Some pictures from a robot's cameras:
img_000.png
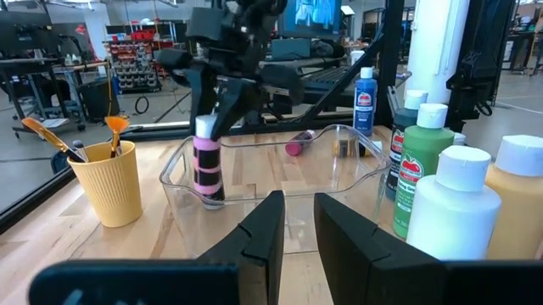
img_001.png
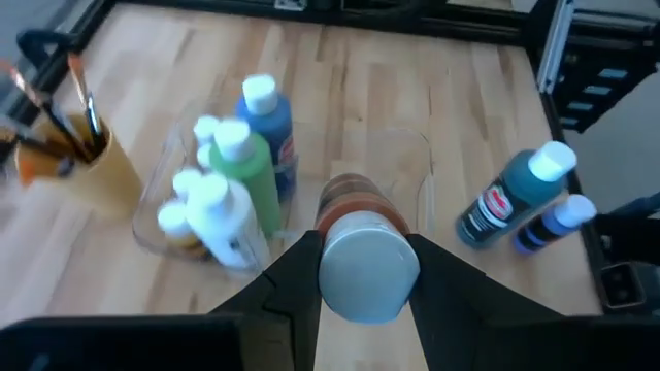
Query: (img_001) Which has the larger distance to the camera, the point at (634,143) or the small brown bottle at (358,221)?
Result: point at (634,143)
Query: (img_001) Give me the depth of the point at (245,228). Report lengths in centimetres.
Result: 25.2
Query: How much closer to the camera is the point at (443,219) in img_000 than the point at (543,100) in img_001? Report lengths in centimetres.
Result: 34.2
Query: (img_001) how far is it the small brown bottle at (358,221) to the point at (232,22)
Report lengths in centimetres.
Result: 58.4
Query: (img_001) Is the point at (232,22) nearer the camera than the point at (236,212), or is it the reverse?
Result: point at (236,212)
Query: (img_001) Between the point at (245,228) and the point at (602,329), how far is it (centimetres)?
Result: 23.6
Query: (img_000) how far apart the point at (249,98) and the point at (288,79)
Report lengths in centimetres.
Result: 5.1
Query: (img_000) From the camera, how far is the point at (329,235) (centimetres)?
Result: 8.4
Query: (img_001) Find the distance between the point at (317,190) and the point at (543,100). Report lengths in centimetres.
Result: 39.6
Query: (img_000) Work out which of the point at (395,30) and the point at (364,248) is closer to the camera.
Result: point at (364,248)
